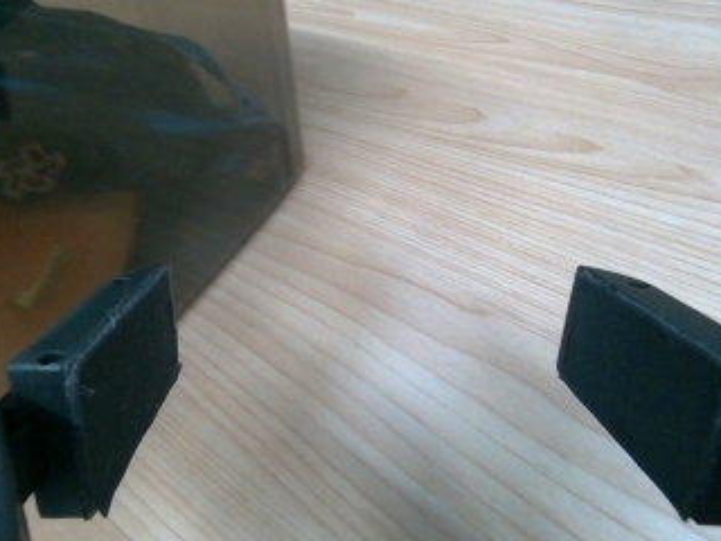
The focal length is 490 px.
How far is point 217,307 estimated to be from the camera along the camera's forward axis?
0.586 feet

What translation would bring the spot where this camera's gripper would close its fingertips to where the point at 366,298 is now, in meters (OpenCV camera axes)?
(0.002, 0.004, 0.062)

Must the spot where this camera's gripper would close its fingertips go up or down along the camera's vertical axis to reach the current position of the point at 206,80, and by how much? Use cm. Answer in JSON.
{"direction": "up", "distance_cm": 6.6}

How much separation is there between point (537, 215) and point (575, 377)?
0.340 ft

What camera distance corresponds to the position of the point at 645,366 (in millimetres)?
80

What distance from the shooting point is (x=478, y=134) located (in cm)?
22.1

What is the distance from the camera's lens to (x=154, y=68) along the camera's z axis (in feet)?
0.435

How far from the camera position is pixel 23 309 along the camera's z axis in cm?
12.0

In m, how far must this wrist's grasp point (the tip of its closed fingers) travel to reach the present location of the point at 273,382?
0.062

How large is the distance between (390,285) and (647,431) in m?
0.105

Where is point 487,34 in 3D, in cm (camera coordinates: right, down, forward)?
(6.8, -12.7, 26.9)

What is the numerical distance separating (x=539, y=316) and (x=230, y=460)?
10.8cm

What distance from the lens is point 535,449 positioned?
140 mm

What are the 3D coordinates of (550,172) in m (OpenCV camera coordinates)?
(0.076, -0.039, 0.203)

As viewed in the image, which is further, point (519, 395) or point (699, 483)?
point (519, 395)

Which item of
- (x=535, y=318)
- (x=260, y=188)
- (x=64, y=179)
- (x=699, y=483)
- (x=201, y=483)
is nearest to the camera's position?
(x=699, y=483)

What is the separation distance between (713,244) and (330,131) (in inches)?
6.17

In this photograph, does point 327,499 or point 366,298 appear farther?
point 366,298

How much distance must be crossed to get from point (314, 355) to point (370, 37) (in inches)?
7.97

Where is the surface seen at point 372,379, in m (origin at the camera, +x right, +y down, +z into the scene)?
(0.003, 0.035, 0.156)

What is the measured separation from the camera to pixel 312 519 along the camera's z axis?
133mm

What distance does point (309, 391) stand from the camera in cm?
15.6

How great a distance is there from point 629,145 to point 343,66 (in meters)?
0.145

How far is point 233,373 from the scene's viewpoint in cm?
16.2

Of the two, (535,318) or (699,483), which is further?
(535,318)

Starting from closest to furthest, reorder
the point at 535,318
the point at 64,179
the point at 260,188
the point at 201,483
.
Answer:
the point at 64,179 → the point at 201,483 → the point at 535,318 → the point at 260,188

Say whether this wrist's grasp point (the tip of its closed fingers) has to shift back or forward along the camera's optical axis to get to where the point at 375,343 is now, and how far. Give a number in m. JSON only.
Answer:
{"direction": "forward", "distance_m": 0.051}
